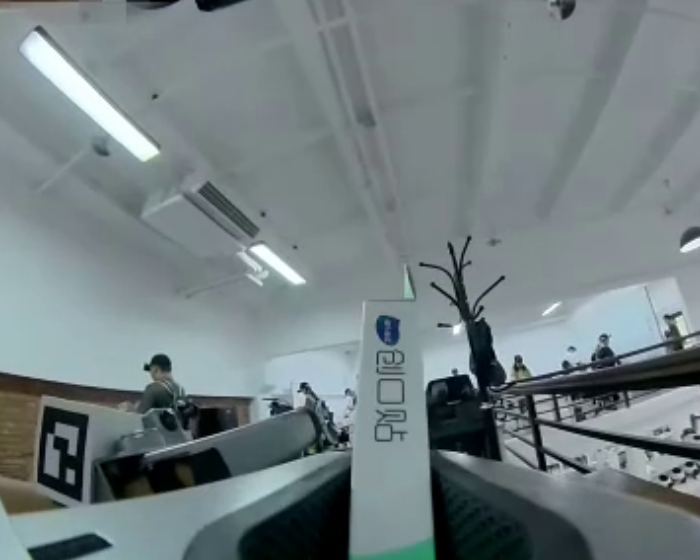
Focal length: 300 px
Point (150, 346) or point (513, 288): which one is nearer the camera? point (150, 346)
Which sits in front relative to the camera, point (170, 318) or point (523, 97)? point (523, 97)
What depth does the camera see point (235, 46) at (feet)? 6.9
